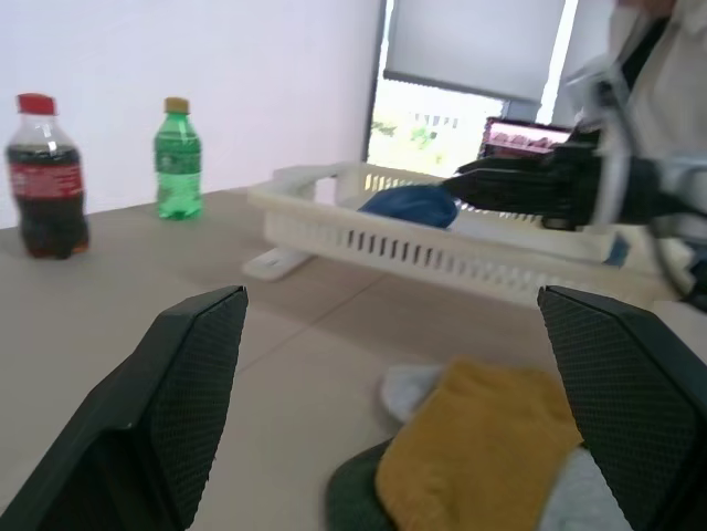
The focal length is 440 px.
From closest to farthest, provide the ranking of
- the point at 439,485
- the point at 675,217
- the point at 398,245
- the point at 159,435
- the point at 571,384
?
the point at 159,435
the point at 571,384
the point at 439,485
the point at 675,217
the point at 398,245

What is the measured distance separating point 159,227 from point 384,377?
16.12 inches

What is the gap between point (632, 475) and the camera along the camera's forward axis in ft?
0.227

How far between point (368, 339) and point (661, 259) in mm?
218

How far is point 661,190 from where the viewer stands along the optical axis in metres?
0.275

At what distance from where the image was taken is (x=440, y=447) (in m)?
0.227

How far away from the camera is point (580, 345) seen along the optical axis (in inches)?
3.38

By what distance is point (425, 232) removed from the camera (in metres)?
0.340

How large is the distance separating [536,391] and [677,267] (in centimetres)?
12.5

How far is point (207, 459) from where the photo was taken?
77mm

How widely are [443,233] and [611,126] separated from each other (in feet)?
0.431

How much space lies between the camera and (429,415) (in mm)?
249

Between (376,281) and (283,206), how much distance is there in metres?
0.141

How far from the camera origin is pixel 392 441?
23.0 centimetres

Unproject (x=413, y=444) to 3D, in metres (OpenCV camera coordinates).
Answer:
(0.032, 0.093, 0.227)

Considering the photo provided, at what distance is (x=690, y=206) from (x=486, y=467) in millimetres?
212

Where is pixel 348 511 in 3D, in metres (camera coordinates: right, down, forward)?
(-0.002, 0.115, 0.203)

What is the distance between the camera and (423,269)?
0.377 m

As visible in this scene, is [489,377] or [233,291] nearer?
[233,291]

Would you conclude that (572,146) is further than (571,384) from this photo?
Yes

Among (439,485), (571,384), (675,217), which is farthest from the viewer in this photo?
(675,217)

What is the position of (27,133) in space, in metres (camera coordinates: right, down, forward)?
(-0.316, -0.130, 0.416)

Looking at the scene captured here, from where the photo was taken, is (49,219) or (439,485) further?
(49,219)
